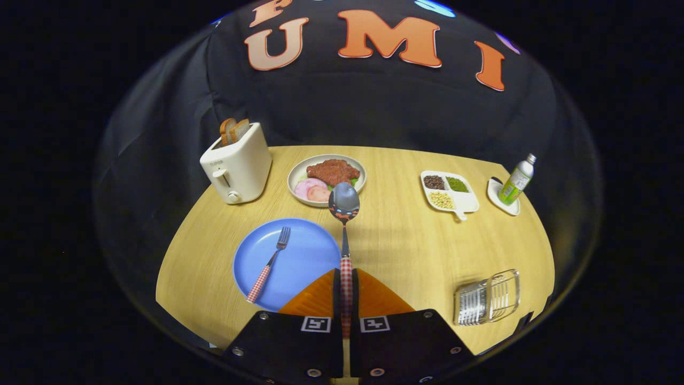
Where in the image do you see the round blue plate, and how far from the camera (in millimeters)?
(299, 256), 289 millimeters

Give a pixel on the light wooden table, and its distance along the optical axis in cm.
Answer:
[395,240], 32.0 cm

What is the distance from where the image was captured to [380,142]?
0.65 metres

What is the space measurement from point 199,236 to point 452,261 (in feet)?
1.89

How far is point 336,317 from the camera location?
0.07 meters

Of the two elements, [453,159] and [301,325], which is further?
[453,159]

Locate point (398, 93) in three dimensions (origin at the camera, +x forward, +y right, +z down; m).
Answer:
(0.476, 0.180, -0.418)

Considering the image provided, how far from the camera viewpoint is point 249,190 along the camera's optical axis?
1.218 feet

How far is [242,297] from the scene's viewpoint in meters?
0.23

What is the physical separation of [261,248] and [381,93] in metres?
0.63

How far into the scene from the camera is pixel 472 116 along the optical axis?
0.46m

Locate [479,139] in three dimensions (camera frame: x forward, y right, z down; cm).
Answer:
(53.1, 55.6, -28.6)

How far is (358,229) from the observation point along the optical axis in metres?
0.35

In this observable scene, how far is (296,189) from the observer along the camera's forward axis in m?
0.41

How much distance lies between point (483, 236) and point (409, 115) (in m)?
0.51

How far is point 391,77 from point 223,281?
0.78 meters

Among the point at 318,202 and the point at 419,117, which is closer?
the point at 318,202

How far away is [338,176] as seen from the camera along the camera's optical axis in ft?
1.41

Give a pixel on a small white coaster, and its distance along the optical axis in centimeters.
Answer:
(493, 192), 38.9 centimeters

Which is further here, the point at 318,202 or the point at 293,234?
the point at 318,202
